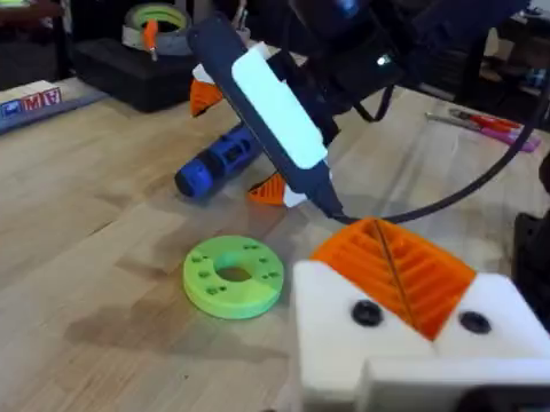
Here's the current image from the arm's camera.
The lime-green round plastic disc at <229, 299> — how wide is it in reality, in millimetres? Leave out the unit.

86

